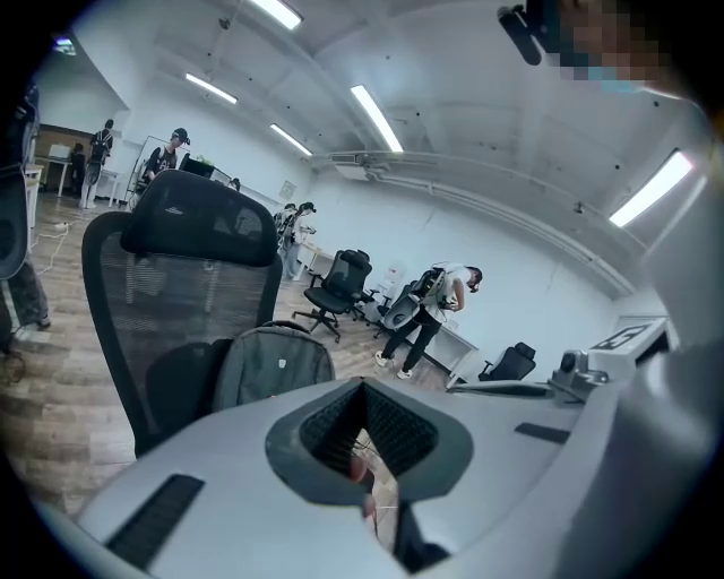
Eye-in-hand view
Is pixel (399, 165) nearer to the camera than pixel (326, 157), or the other way round?
pixel (399, 165)
Give the depth of pixel (489, 179) relative to the camera. In metres, please. Leave out the unit.
2.38
If I'm looking through this camera, how far away is pixel (458, 214), in metres? Leave out the unit.
2.81
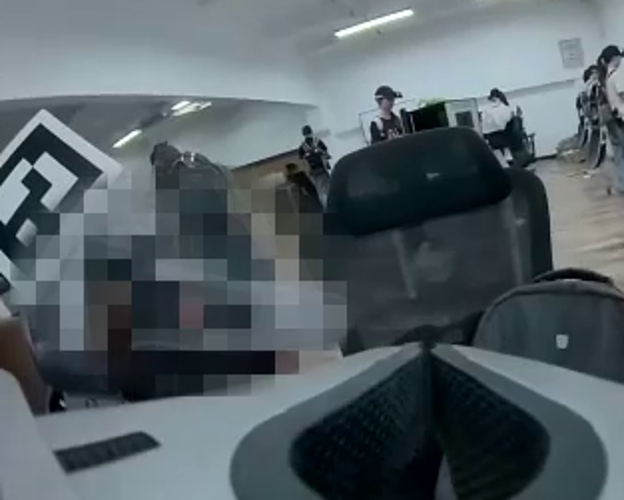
Is pixel (339, 184) nearer to the camera than pixel (527, 88), or the other way round?
pixel (339, 184)
Give the depth of pixel (349, 38) relative to the camera. In metres, please. Leave out the unit.
4.95
If I'm looking through this camera, how far away is pixel (589, 279), in metres? Leave out the unit.
0.35
